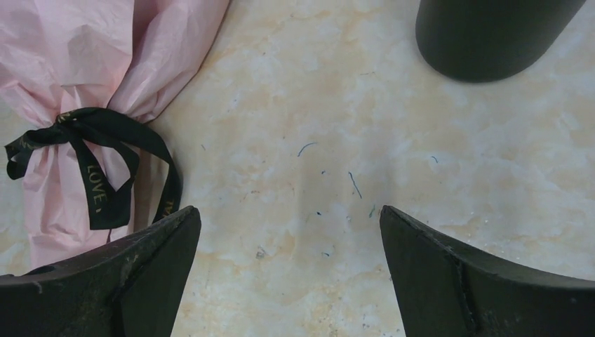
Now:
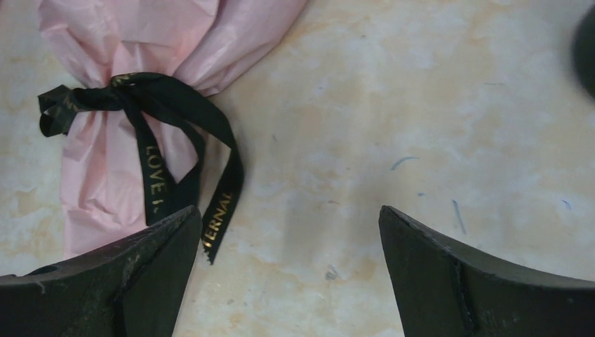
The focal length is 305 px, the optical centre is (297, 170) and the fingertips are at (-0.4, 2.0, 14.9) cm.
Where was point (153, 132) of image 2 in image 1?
[95, 155]
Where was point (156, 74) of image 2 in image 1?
[92, 108]
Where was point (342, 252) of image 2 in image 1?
[266, 233]
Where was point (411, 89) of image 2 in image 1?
[305, 88]
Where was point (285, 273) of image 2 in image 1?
[223, 260]
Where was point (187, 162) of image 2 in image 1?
[125, 175]
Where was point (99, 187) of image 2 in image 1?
[59, 212]
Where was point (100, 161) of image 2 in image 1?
[57, 189]
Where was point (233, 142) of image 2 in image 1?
[168, 156]
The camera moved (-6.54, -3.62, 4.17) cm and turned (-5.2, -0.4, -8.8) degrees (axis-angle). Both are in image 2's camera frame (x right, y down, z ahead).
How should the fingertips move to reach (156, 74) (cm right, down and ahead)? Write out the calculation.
In image 1: (92, 108)
Lens distortion: small
Corrected for the turn = (92, 108) rotated by (5.2, 0.4, 8.8) degrees = (104, 47)
Shift in x = 104 - 156 = -52 px
Pixels from centre = 104 - 297 = -193 px
Depth = (focal length × move right - pixels from centre × move ahead) / shift = (305 × (-6.54) - (-193) × 4.17) / (-52) = (-1994.7 - (-804.81)) / (-52) = -1189.89 / (-52) = 22.9 cm
Right of the camera ≈ -10.8 cm
Down from the camera ≈ -7.3 cm
From the fingertips = (right, down, depth) - fingertips = (-10.8, -7.3, 22.9) - (-0.4, 2.0, 14.9) = (-10.4, -9.3, 8.0) cm
Would closing now pinch that exact spot? no
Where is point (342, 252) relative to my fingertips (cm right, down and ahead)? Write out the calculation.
In image 1: (266, 233)
Lens distortion: small
Corrected for the turn = (266, 233) rotated by (5.2, 0.4, 8.8) degrees = (262, 199)
Shift in x = 262 - 342 = -80 px
Pixels from centre = 262 - 297 = -35 px
Depth = (focal length × move right - pixels from centre × move ahead) / shift = (305 × (-6.54) - (-35) × 4.17) / (-80) = (-1994.7 - (-145.95)) / (-80) = -1848.75 / (-80) = 23.1 cm
Right of the camera = (x - centre x) × depth / focal length = (342 - 297) × 23.1 / 305 = 3.4 cm
Down from the camera = (y - centre y) × depth / focal length = (252 - 170) × 23.1 / 305 = 6.2 cm
From the fingertips = (right, down, depth) - fingertips = (3.4, 6.2, 23.1) - (-0.4, 2.0, 14.9) = (3.8, 4.2, 8.2) cm
Would closing now pinch that exact spot? no
